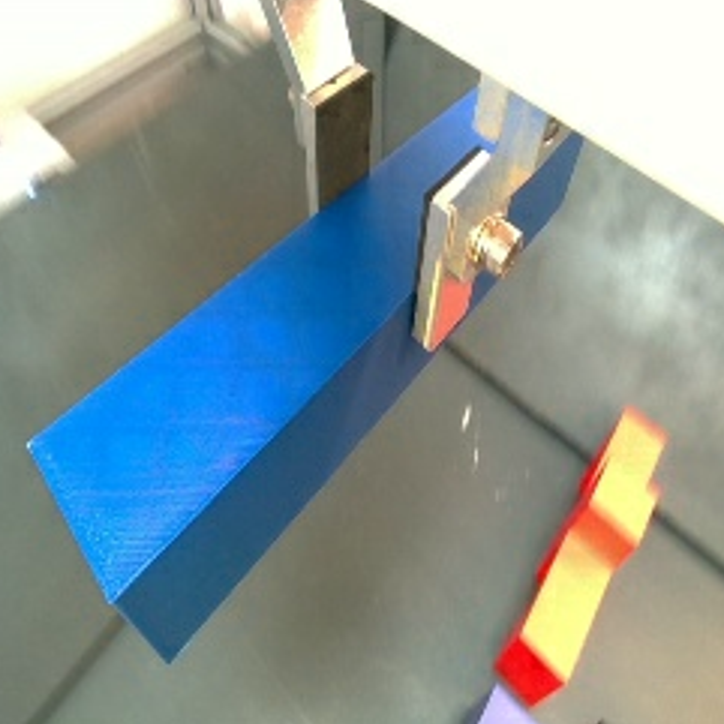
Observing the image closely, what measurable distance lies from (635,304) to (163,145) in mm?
372

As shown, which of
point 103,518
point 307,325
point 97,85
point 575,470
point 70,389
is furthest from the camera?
point 97,85

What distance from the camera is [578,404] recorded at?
39.9 cm

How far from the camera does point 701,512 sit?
363 mm

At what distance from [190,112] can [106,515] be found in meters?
0.310

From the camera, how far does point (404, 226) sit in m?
0.161

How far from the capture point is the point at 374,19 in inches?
16.15

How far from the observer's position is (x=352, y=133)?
157mm

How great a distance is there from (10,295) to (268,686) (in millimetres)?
251

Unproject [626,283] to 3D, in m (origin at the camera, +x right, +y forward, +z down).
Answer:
(0.208, 0.371, -0.046)

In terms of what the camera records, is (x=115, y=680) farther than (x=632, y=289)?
No

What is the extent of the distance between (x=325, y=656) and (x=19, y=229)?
11.40 inches

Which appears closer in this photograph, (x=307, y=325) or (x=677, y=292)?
(x=307, y=325)

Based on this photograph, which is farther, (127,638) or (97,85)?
(97,85)

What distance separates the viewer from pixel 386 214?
0.537 feet

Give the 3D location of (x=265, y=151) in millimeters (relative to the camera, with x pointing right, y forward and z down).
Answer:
(-80, 390, -132)

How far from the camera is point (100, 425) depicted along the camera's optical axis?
0.115 m

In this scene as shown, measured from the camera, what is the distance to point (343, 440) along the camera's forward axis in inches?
5.88

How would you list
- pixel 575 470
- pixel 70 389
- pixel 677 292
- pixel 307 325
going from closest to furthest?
pixel 307 325
pixel 70 389
pixel 677 292
pixel 575 470

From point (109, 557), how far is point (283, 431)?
0.144ft

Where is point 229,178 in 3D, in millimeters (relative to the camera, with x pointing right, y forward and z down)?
(-105, 371, -109)

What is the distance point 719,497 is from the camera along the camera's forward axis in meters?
0.356

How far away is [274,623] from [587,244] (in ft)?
1.071
